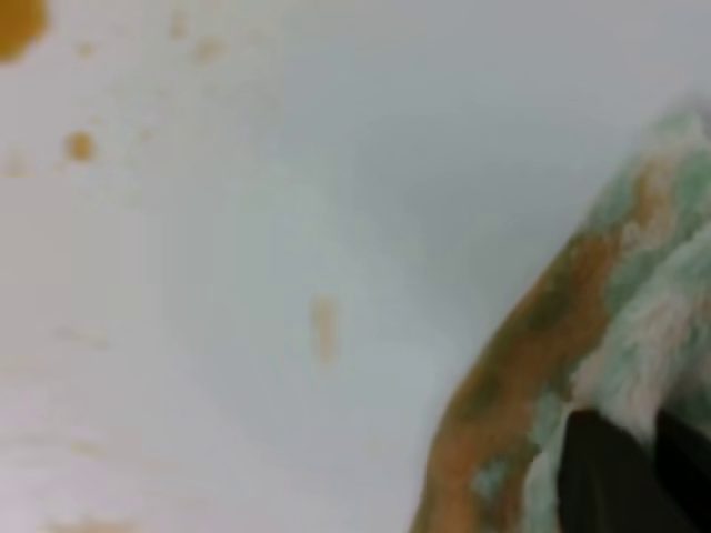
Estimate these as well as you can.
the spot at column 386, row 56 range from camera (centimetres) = 16
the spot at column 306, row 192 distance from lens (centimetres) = 16
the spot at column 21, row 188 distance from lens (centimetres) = 16
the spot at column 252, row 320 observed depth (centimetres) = 16
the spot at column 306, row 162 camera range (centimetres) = 16
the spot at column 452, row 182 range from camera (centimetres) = 16
